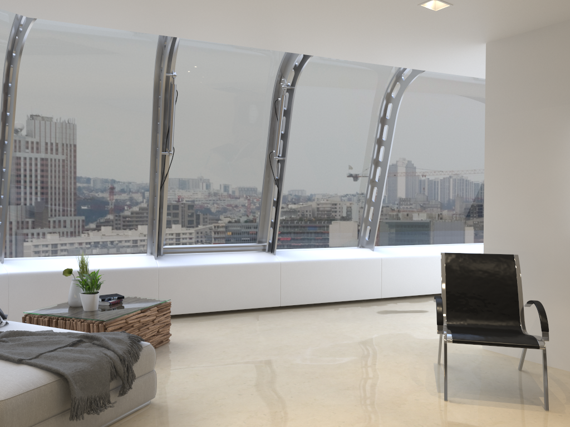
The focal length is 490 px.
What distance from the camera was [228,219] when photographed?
6.49 metres

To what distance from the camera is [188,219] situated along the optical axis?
6292 mm

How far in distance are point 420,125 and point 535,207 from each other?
313 cm

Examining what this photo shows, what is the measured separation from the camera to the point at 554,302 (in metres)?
4.17

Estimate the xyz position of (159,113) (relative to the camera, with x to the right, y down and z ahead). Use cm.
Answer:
(-145, -116, 568)

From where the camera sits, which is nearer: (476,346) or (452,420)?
(452,420)

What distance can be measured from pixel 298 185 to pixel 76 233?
2.85 meters

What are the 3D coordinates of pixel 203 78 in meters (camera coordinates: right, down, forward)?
(-0.96, -1.59, 5.80)

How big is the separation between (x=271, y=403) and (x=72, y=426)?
1.27 metres

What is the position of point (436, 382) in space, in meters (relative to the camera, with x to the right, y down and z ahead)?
(1.17, 1.30, 3.80)

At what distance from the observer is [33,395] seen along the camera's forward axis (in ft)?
8.27

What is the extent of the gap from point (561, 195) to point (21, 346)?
4.18 m

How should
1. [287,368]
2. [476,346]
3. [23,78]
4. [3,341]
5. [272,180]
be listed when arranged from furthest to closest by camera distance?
[272,180], [23,78], [476,346], [287,368], [3,341]

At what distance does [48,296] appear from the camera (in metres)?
5.32

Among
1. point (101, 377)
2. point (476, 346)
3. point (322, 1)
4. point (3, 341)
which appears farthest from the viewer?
point (476, 346)

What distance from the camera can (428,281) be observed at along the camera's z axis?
287 inches

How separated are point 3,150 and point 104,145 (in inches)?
40.1

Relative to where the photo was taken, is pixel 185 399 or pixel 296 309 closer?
pixel 185 399

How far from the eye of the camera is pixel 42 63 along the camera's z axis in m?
5.16

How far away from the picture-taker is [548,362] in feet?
13.8

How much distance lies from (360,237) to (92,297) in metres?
4.15

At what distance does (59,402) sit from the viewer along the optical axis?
2.65 m

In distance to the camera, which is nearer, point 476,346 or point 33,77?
point 476,346
